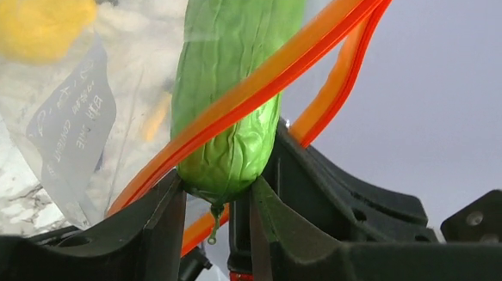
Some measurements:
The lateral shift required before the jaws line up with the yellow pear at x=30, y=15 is 16.9 cm to the left.
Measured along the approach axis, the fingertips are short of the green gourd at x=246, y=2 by 2.9 cm.
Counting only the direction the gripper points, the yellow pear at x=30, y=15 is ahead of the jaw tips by 19.0 cm.
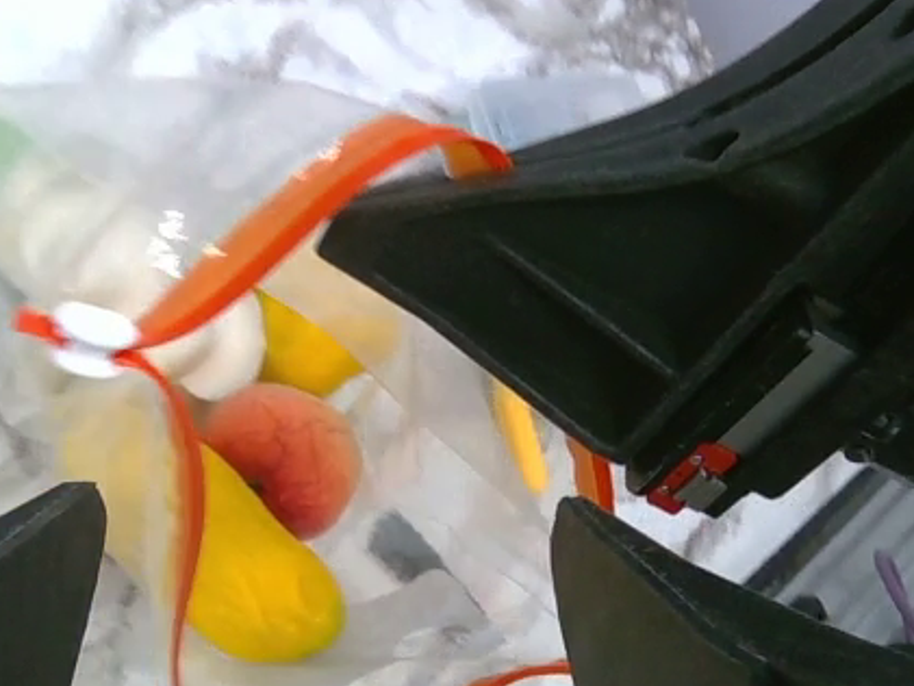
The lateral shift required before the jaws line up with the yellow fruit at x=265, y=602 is 2.2 cm to the left.
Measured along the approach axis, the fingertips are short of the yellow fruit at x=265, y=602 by 4.4 cm.
